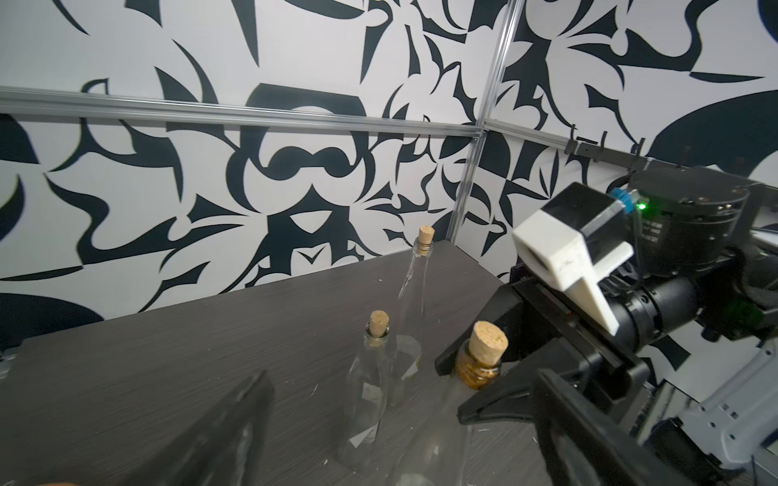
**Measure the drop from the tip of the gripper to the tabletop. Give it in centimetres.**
The fingertips are 41.4 centimetres off the tabletop.

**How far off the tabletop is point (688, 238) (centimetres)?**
Measured up from the tabletop, point (688, 238) is at 45.0 centimetres.

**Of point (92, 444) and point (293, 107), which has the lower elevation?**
Of point (92, 444) and point (293, 107), point (92, 444) is lower.

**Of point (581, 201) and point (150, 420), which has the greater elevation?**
The one that's higher is point (581, 201).

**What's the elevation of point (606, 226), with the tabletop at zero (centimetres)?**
Measured up from the tabletop, point (606, 226) is at 46.0 centimetres.

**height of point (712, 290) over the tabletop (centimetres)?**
Measured up from the tabletop, point (712, 290) is at 41.3 centimetres.

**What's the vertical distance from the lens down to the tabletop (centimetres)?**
The lens's height over the tabletop is 50.1 centimetres.

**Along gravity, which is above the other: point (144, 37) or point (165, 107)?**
The one that's higher is point (144, 37).

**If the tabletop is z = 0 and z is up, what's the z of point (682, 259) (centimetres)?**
Point (682, 259) is 43.6 centimetres above the tabletop.

